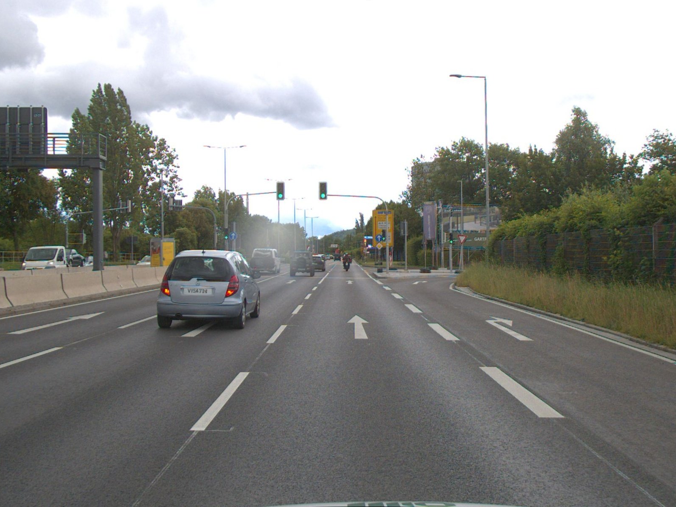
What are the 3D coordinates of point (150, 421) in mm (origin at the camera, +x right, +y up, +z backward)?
(-1741, -1487, -6435)

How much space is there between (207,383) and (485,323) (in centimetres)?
890

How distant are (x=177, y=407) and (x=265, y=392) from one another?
1.15 meters

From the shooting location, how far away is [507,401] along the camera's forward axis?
24.0 feet

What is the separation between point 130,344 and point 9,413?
5.09m

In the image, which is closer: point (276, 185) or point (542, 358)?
point (542, 358)

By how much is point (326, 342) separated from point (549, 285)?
11.6 meters

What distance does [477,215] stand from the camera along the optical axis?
255 ft

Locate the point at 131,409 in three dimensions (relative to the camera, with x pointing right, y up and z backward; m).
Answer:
(-2.04, -1.47, -6.85)

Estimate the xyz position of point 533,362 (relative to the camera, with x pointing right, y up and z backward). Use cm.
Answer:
(287, -153, -992)

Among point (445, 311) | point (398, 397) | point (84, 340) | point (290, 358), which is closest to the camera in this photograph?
point (398, 397)

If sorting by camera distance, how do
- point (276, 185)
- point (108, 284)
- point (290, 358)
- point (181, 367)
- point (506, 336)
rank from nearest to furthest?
point (181, 367) < point (290, 358) < point (506, 336) < point (108, 284) < point (276, 185)

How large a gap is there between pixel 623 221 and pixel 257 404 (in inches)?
643

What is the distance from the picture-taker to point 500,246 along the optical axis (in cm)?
3596

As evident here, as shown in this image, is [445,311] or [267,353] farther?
[445,311]

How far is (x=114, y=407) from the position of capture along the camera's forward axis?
691 cm

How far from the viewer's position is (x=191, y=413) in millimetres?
6666

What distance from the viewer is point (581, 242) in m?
23.9

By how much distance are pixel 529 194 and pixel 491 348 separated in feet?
213

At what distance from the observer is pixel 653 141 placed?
76826 mm

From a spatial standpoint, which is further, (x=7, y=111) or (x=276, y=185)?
(x=276, y=185)

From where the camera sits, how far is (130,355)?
34.0 feet

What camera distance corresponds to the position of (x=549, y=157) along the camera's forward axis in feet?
247
